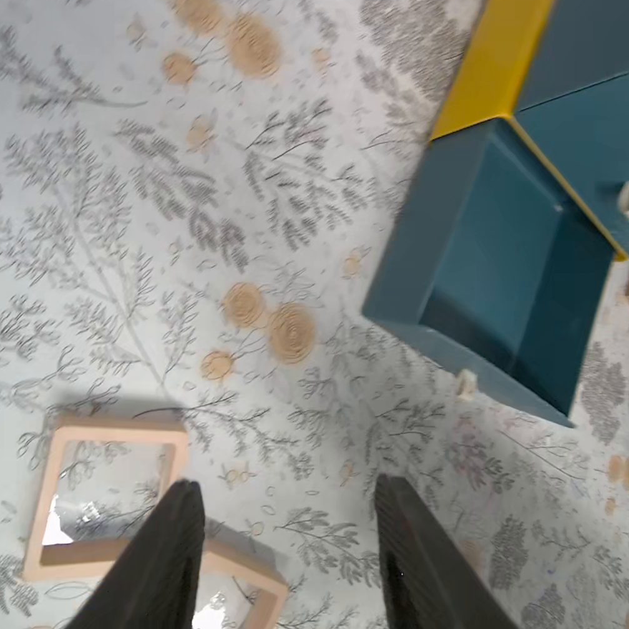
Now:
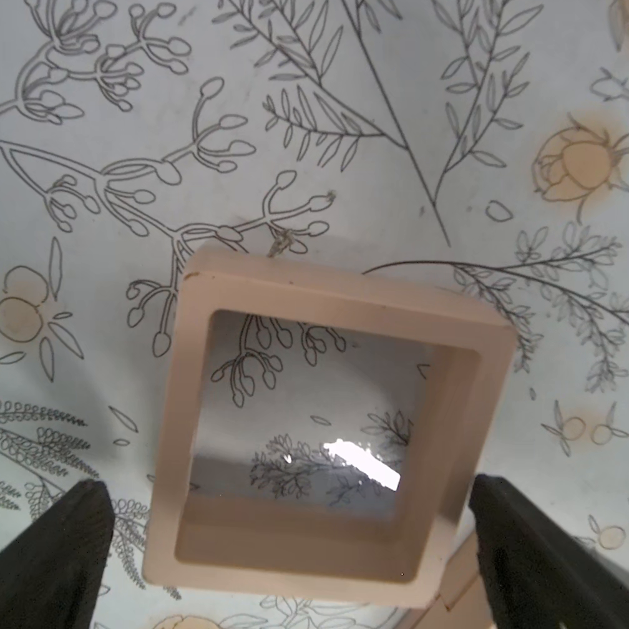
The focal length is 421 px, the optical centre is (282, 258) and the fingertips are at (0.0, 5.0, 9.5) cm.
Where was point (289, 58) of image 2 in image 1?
[101, 336]
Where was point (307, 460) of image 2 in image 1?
[106, 513]
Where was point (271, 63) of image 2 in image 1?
[93, 338]
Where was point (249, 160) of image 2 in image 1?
[83, 375]
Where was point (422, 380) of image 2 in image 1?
[162, 462]
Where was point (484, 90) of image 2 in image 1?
[179, 341]
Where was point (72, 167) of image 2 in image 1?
out of view
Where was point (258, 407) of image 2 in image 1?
[82, 488]
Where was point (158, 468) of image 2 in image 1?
[28, 530]
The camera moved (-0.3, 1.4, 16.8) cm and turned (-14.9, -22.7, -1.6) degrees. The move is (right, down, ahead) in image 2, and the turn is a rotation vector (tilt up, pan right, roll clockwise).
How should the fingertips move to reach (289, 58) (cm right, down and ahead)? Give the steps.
In image 1: (101, 336)
Lens distortion: small, but non-square pixels can throw off triangulation
Depth by eye ≈ 9.0 cm
Right of the camera ≈ 0.2 cm
Down from the camera ≈ -4.0 cm
From the fingertips = (right, down, depth) - fingertips = (0.2, -4.0, 9.0) - (0.0, 5.0, 9.5) = (0.2, -9.0, -0.5) cm
Between the fingers? no
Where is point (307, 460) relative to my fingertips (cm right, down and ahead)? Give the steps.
In image 1: (106, 513)
Lens distortion: small, but non-square pixels can throw off triangulation
Depth by eye ≈ 11.1 cm
Right of the camera ≈ 0.6 cm
Down from the camera ≈ 5.0 cm
From the fingertips = (right, down, depth) - fingertips = (0.6, 5.0, 11.1) - (0.0, 5.0, 9.5) = (0.6, 0.0, 1.6) cm
Between the fingers? maybe
